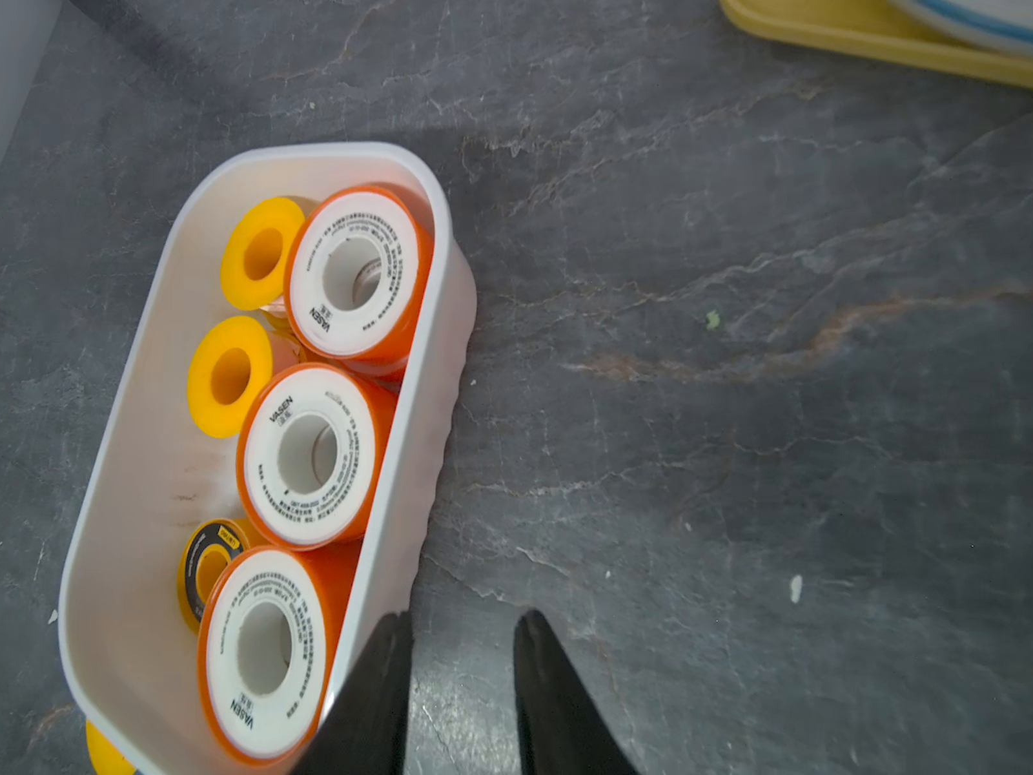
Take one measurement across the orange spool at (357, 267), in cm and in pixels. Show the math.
Physical span ≈ 7.2 cm
Endpoints: (336, 359), (377, 187)
Span in the image = √((377 - 336)² + (359 - 187)²) = 177 px
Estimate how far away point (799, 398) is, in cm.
16.2
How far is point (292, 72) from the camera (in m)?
0.32
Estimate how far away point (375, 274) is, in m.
0.20
